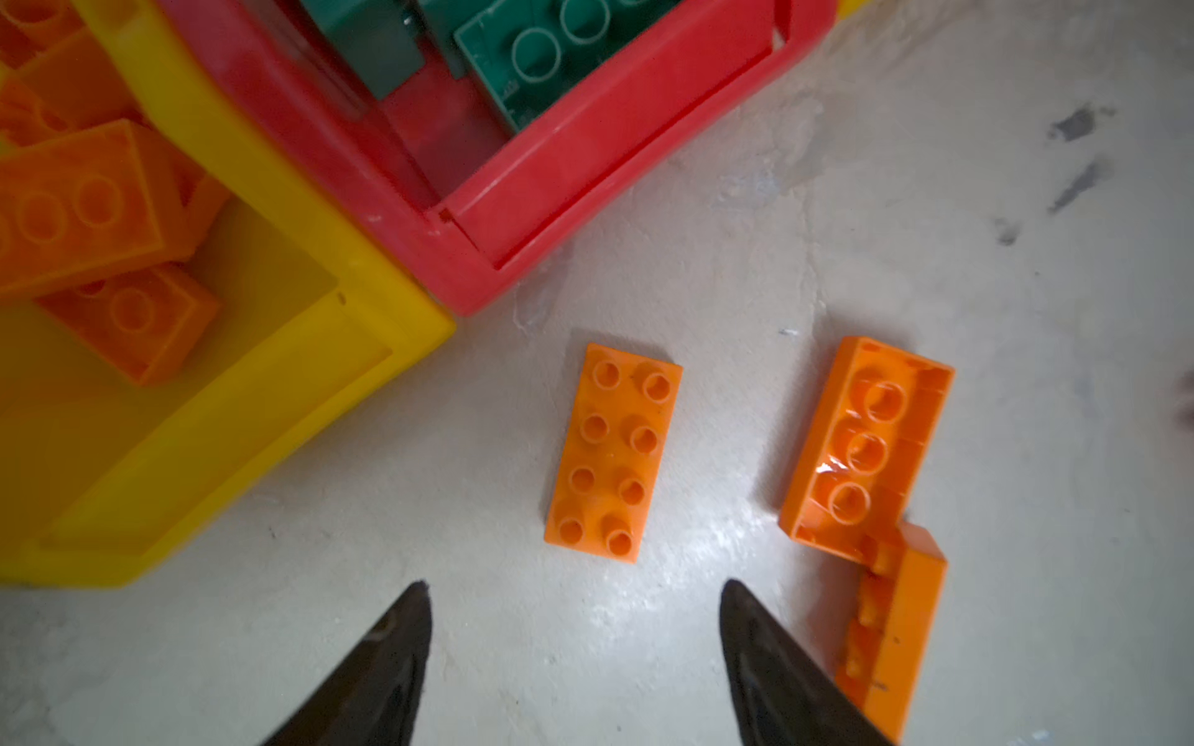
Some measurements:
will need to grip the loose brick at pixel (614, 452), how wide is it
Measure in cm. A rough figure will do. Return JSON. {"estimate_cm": 3}
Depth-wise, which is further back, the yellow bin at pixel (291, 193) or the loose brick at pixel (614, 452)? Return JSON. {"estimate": "loose brick"}
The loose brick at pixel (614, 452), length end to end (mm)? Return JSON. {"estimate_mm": 63}
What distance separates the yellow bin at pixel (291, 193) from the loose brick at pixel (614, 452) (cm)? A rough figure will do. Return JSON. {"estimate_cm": 10}
